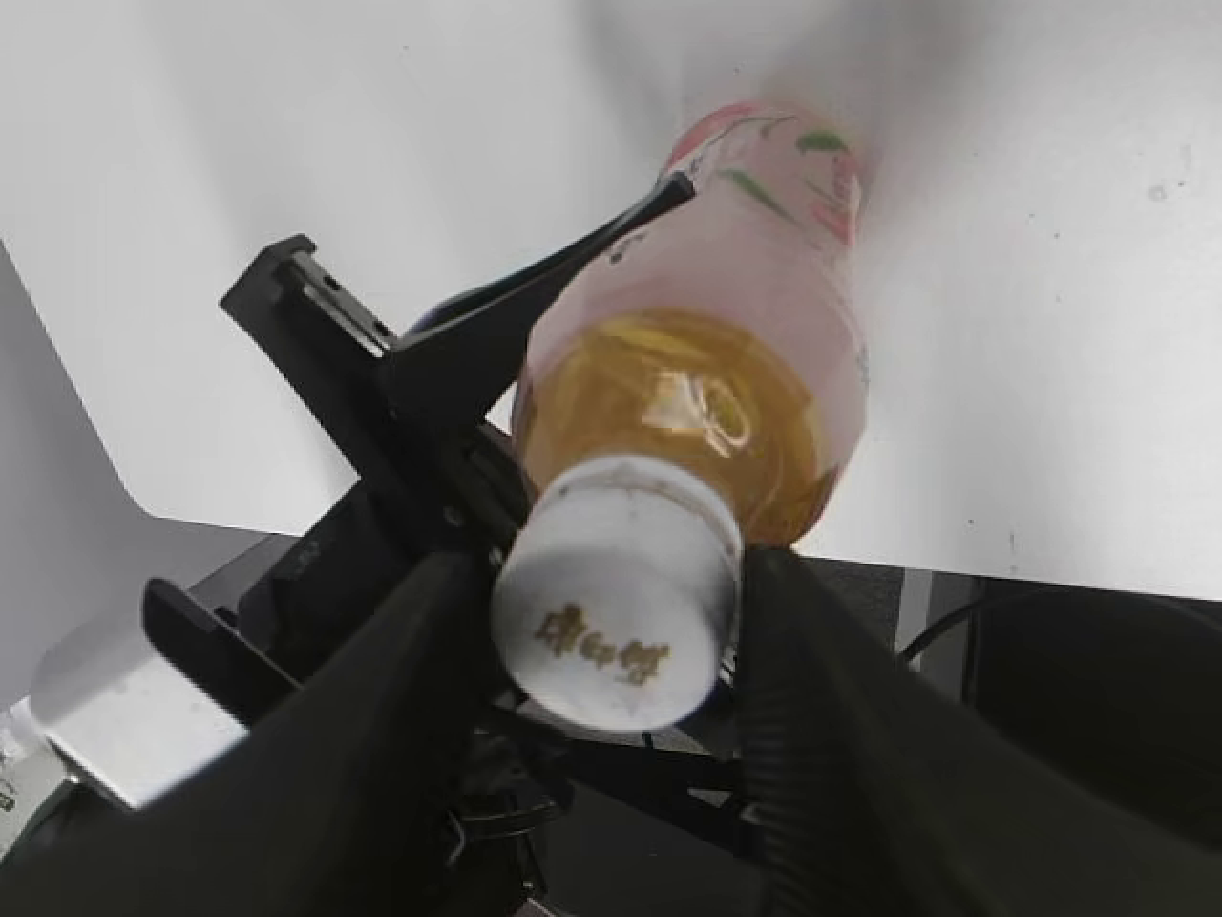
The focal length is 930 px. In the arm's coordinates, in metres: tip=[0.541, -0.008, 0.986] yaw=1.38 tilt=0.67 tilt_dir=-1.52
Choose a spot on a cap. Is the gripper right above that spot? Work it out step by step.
Cap: at (617, 608)
Going straight down, the gripper lands at: (606, 620)
Offset right in the picture ≈ 0.005 m
Offset up in the picture ≈ 0.010 m
Picture right, in the arm's axes = (cos(yaw), sin(yaw)) = (cos(1.38), sin(1.38)) = (0.190, 0.982)
Picture up, in the arm's axes = (-sin(yaw), cos(yaw)) = (-0.982, 0.190)
Move = offset right × picture right + offset up × picture up = 0.005 × (0.190, 0.982) + 0.010 × (-0.982, 0.190) = (-0.009, 0.007) m
Target = tip + move = (0.541, -0.008) + (-0.009, 0.007) = (0.532, -0.001) m
Distance to move = √((-0.009)² + 0.007²) = 0.011 m
Lined up (within 0.02 m)? 0.011 < 0.02, so yes
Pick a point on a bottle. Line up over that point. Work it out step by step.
Bottle: at (734, 362)
Going straight down, the gripper lands at: (606, 620)
Offset right in the picture ≈ -0.004 m
Offset up in the picture ≈ 0.021 m
Picture right, in the arm's axes = (cos(yaw), sin(yaw)) = (cos(1.38), sin(1.38)) = (0.190, 0.982)
Picture up, in the arm's axes = (-sin(yaw), cos(yaw)) = (-0.982, 0.190)
Move = offset right × picture right + offset up × picture up = -0.004 × (0.190, 0.982) + 0.021 × (-0.982, 0.190) = (-0.021, 0.000) m
Target = tip + move = (0.541, -0.008) + (-0.021, 0.000) = (0.520, -0.008) m
Distance to move = √((-0.021)² + 0.000²) = 0.021 m
Lined up already (within 0.02 m)? 0.021 ≥ 0.02, so no
